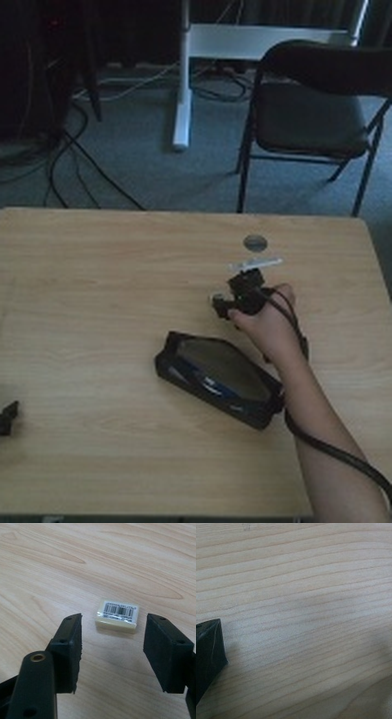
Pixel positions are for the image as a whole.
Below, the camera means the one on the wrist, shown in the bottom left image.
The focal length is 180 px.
- Looking at the eraser seen at (117, 618), how wide is it?
A: 22 millimeters
B: 37 millimeters
- A
- Compute the depth of the eraser seen at (117, 618) in camera coordinates.
A: 138 millimeters
B: 243 millimeters
C: 78 millimeters
- A
- The eraser seen at (117, 618): how long?
A: 32 millimeters
B: 59 millimeters
C: 17 millimeters
D: 9 millimeters
- A
